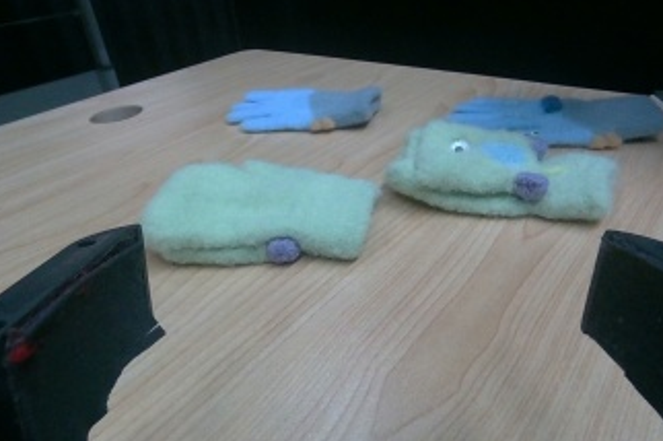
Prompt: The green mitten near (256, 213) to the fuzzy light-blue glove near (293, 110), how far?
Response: Estimated: 18.0 cm.

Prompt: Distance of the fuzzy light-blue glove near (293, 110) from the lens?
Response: I'd say 36.9 cm.

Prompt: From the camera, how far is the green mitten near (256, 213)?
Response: Depth: 21.3 cm.

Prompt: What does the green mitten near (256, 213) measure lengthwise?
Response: I'd put the green mitten near (256, 213) at 11.1 cm.

